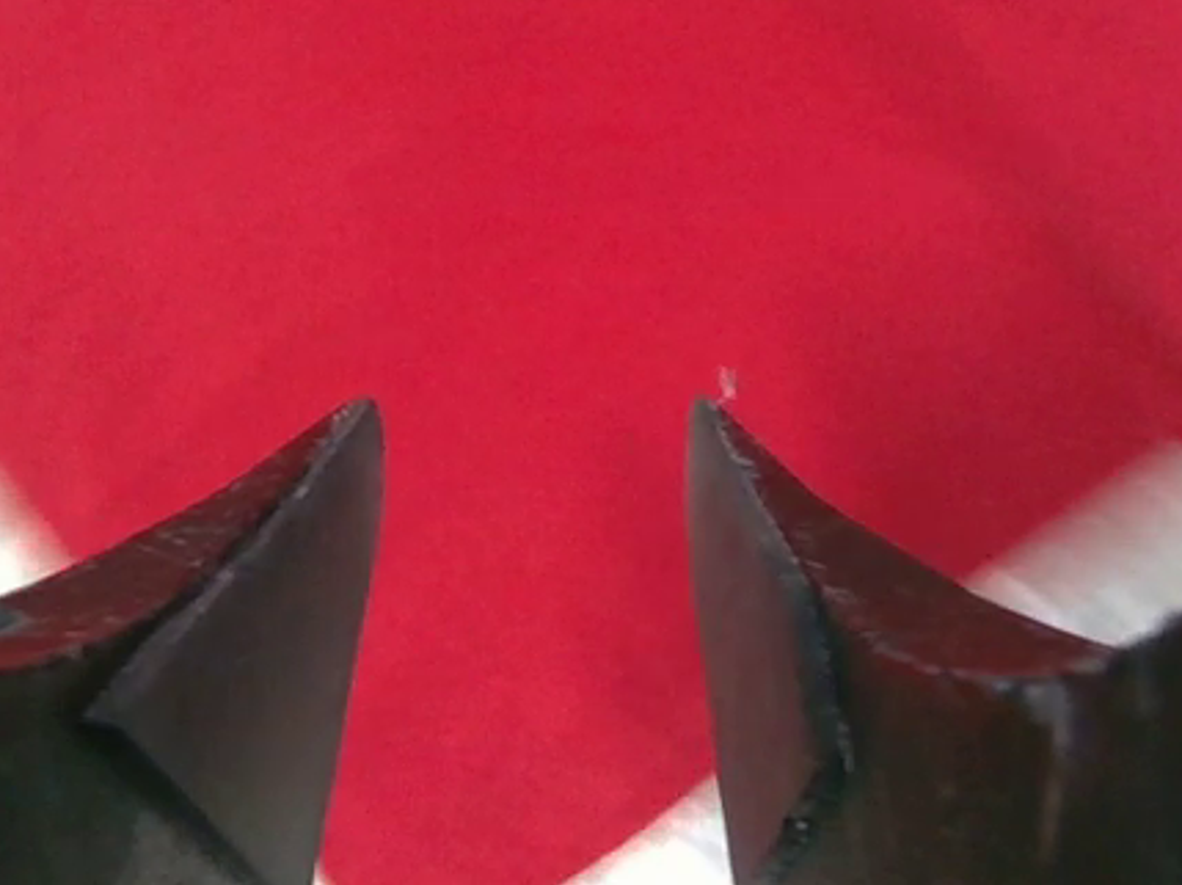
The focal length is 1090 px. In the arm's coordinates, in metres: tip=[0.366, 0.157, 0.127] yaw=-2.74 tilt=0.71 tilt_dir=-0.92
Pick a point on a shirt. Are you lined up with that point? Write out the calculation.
Shirt: at (546, 1)
Spot straight below the gripper: (646, 286)
Gap right in the image ≈ -0.022 m
Gap up in the image ≈ 0.065 m
Image right, in the arm's axes = (cos(yaw), sin(yaw)) = (cos(-2.74), sin(-2.74)) = (-0.920, -0.391)
Image up, in the arm's axes = (-sin(yaw), cos(yaw)) = (0.391, -0.920)
Move = gap right · image right + gap up · image up = -0.022 · (-0.920, -0.391) + 0.065 · (0.391, -0.920) = (0.046, -0.051) m
Goal = tip + move = (0.366, 0.157) + (0.046, -0.051) = (0.412, 0.106) m
Length of the move = √(0.046² + (-0.051)²) = 0.069 m
Lined up (within 0.02 m)? 0.069 ≥ 0.02, so no
